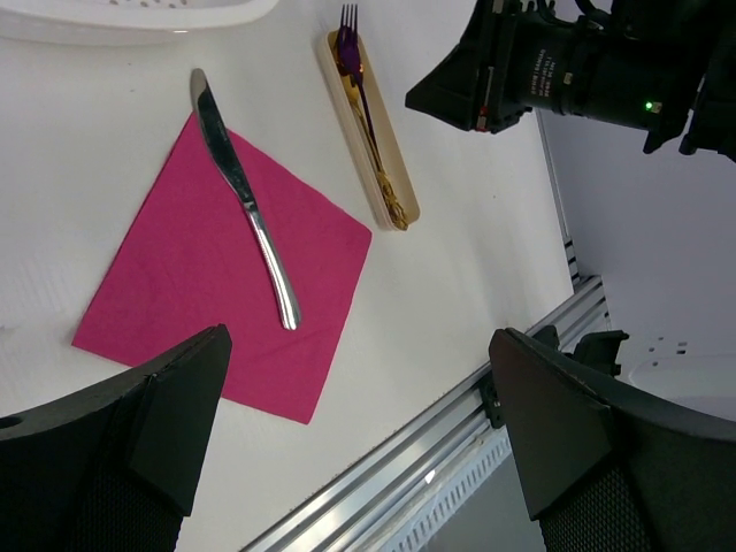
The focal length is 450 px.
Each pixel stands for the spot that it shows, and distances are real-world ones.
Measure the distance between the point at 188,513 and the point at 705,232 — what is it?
2.696 ft

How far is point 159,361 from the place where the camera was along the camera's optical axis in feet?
0.355

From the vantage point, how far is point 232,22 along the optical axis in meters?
0.290

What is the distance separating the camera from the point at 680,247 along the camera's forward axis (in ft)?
2.375

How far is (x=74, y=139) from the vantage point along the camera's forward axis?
29.7cm

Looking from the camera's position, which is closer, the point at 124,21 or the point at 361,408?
the point at 124,21

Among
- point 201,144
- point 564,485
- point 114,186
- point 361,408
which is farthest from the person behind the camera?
point 361,408

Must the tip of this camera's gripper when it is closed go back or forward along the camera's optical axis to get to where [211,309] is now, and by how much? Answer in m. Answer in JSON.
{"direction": "forward", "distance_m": 0.201}

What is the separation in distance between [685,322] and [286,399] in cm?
70.9

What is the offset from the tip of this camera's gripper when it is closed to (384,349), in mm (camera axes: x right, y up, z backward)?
(19, -55, -319)

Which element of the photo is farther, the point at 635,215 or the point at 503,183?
the point at 635,215

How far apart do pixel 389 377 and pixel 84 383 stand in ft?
0.905

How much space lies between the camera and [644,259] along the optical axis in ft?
2.522

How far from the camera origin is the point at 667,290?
75.9cm

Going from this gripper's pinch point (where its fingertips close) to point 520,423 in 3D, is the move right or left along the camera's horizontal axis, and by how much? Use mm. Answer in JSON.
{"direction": "right", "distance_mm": 44}

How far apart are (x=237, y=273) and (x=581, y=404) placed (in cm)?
31.7

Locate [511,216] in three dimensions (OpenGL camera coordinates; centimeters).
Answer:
(20.3, 8.8, -64.4)

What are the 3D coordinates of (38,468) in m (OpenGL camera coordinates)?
(-0.046, -0.026, -0.062)

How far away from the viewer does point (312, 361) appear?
40.8 centimetres

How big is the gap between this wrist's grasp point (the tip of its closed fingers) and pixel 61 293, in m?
0.238

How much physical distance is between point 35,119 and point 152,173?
7.4cm

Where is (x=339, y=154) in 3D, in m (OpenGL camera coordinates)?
(-0.029, 0.122, -0.444)

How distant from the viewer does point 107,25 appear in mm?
242

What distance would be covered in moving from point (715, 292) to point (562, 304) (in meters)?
0.238

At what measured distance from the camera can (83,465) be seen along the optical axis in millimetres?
71

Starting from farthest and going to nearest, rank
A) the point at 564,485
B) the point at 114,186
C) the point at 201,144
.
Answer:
the point at 201,144 > the point at 114,186 > the point at 564,485
